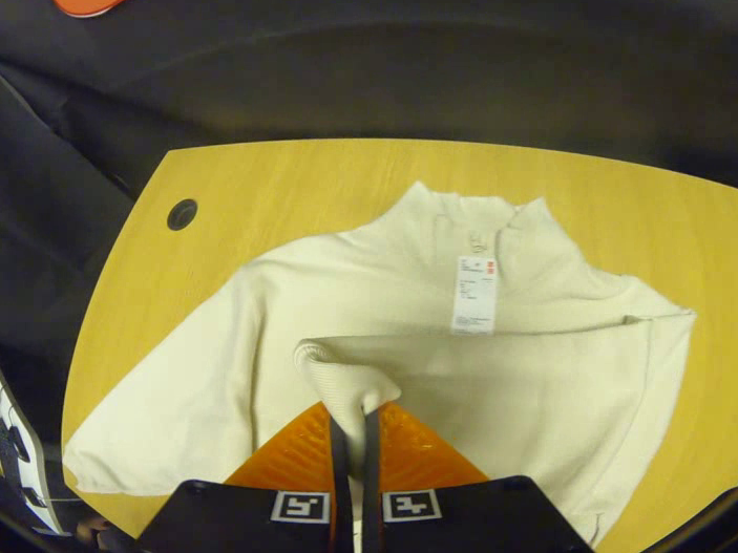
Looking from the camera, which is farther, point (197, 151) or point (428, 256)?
point (197, 151)

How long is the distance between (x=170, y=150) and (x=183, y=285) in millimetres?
343

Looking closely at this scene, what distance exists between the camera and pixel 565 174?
332 millimetres

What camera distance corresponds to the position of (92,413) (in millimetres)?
317

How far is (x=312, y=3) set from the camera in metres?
0.229

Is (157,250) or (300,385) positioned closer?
(300,385)

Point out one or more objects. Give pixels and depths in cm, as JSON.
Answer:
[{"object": "cuff", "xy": [333, 375], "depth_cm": 13.3}]

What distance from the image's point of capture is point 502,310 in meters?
0.280

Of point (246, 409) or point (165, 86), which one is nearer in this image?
point (246, 409)

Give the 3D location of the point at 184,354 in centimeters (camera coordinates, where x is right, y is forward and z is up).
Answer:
(-20.8, 33.3, -10.4)

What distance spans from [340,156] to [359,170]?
0.041 meters

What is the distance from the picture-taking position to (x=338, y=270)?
1.088ft

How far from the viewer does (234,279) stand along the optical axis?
1.158ft

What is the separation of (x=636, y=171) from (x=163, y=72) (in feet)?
2.228

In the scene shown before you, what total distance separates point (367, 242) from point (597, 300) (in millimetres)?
237

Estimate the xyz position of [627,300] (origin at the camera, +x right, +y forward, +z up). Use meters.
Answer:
(0.247, 0.251, -0.031)

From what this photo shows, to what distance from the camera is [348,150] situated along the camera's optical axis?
0.411m

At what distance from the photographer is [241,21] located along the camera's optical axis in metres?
0.253
